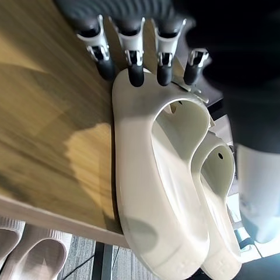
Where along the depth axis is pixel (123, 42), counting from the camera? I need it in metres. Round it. ~0.10 m
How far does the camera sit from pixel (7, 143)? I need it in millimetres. ~75 mm
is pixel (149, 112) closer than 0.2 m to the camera Yep
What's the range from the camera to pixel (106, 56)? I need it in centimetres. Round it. ~11 cm
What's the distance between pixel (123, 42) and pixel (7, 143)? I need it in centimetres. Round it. ~8 cm
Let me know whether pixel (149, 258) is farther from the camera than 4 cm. Yep
